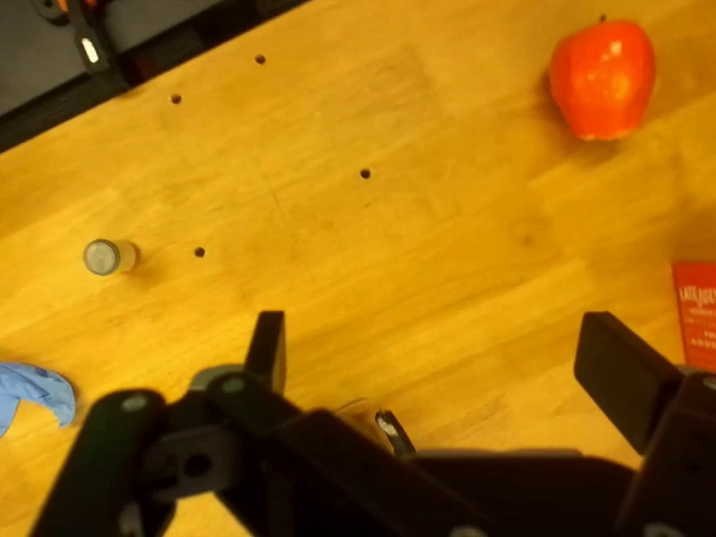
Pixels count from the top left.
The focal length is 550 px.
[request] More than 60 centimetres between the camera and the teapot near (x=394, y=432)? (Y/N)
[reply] N
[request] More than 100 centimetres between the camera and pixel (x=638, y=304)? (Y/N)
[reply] N
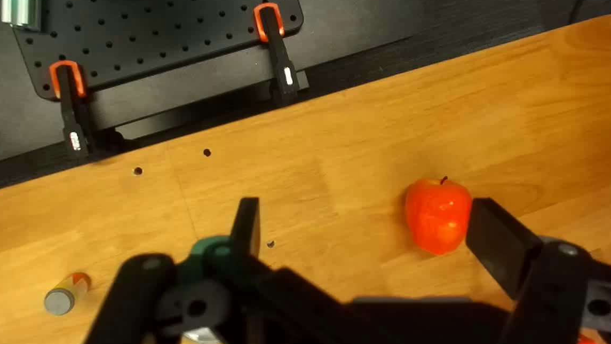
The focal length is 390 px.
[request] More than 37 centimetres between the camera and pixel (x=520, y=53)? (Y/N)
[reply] Y
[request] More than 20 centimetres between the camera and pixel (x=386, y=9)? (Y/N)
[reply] Y
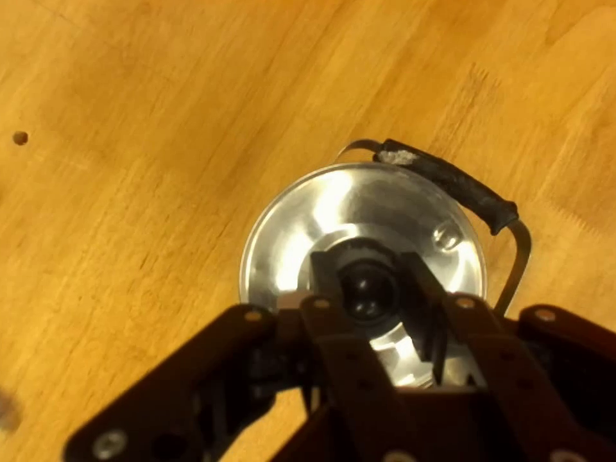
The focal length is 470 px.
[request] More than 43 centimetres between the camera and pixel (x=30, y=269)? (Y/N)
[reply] N
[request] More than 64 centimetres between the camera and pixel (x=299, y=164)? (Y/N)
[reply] N
